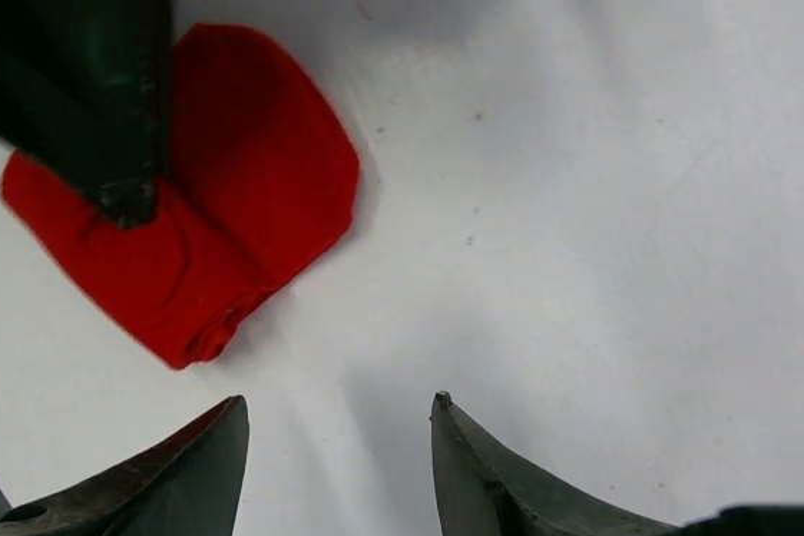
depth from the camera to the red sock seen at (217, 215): 0.18 m.
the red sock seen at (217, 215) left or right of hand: Left.
